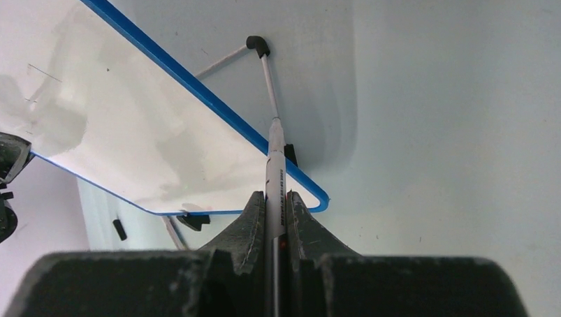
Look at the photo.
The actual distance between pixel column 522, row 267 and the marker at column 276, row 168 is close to 5.7 inches.
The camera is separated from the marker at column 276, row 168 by 5.9 inches.
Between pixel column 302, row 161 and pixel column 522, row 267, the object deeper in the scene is pixel column 302, row 161.
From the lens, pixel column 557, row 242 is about 5.9 inches away.
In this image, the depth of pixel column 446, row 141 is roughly 7.0 inches.
